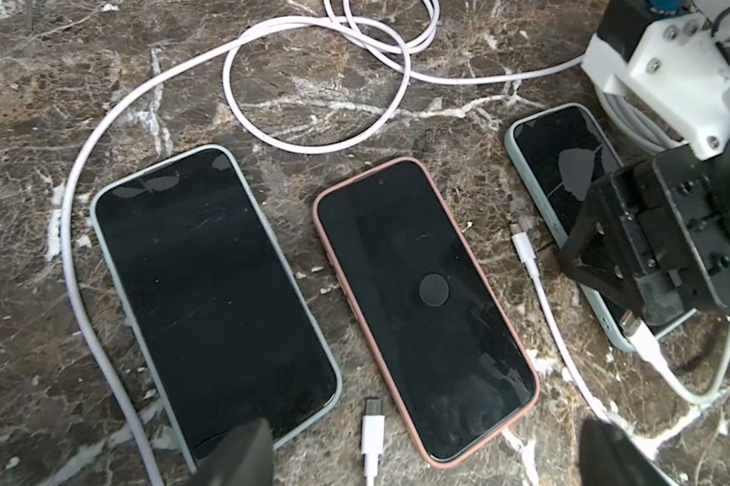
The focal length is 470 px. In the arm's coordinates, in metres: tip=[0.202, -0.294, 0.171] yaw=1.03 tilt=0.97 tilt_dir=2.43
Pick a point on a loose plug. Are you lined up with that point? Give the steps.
Loose plug: at (373, 424)
Where the gripper would land, going straight down: (347, 440)
Offset right in the picture ~ 0.013 m
Offset up in the picture ~ 0.006 m
Picture right, in the arm's axes = (cos(yaw), sin(yaw)) = (cos(1.03), sin(1.03)) = (0.515, 0.857)
Picture up, in the arm's axes = (-sin(yaw), cos(yaw)) = (-0.857, 0.515)
Move = offset right * picture right + offset up * picture up = 0.013 * (0.515, 0.857) + 0.006 * (-0.857, 0.515) = (0.002, 0.014) m
Target = tip + move = (0.202, -0.294) + (0.002, 0.014) = (0.204, -0.280) m
Length of the move = sqrt(0.002**2 + 0.014**2) = 0.014 m
Lined up (within 0.02 m)? 0.014 < 0.02, so yes
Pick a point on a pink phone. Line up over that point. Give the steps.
Pink phone: at (422, 310)
Where the gripper would land, going straight down: (347, 440)
Offset right in the picture ~ 0.036 m
Offset up in the picture ~ 0.059 m
Picture right, in the arm's axes = (cos(yaw), sin(yaw)) = (cos(1.03), sin(1.03)) = (0.515, 0.857)
Picture up, in the arm's axes = (-sin(yaw), cos(yaw)) = (-0.857, 0.515)
Move = offset right * picture right + offset up * picture up = 0.036 * (0.515, 0.857) + 0.059 * (-0.857, 0.515) = (-0.032, 0.061) m
Target = tip + move = (0.202, -0.294) + (-0.032, 0.061) = (0.170, -0.233) m
Length of the move = sqrt((-0.032)**2 + 0.061**2) = 0.069 m
Already lined up (within 0.02 m)? 0.069 >= 0.02, so no
